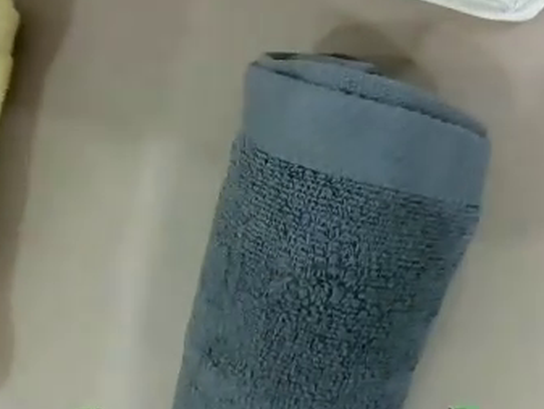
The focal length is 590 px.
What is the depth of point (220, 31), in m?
0.220
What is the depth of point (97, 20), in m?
0.227
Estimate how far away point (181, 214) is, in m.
0.239
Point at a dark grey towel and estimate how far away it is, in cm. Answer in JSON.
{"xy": [347, 209], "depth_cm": 14.7}
